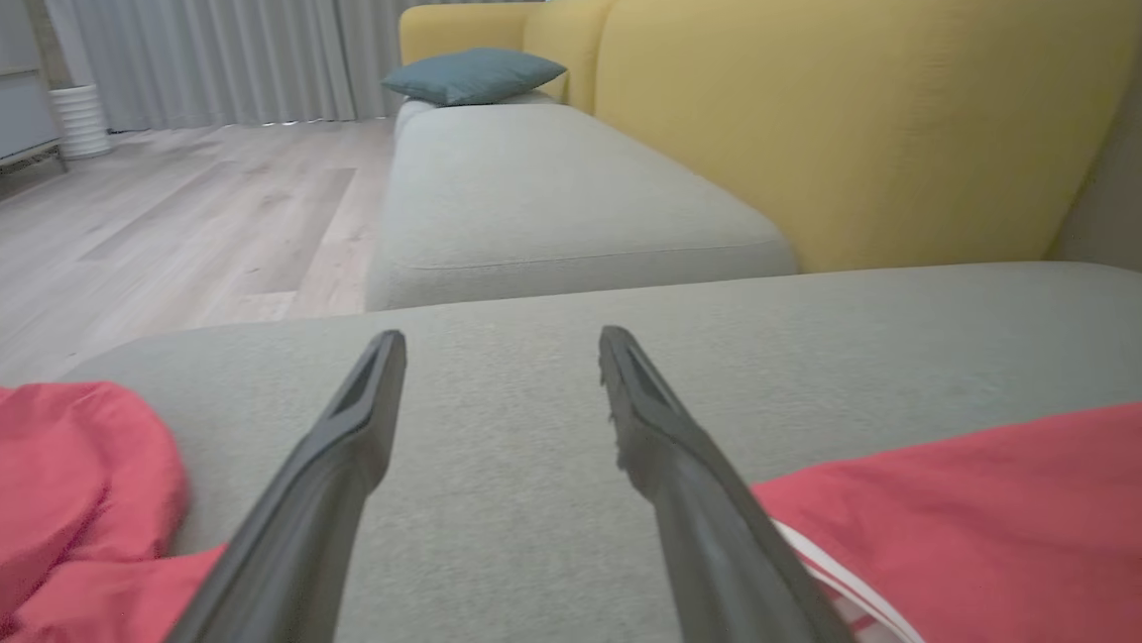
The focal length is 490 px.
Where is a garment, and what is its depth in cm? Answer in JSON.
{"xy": [21, 479], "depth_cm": 23.0}
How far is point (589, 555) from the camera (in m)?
0.211
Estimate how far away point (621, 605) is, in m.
0.193
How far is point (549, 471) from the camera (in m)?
0.251
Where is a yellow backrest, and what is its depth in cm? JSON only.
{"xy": [883, 84], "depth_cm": 54.0}
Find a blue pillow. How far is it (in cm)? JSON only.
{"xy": [479, 76], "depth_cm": 156.7}
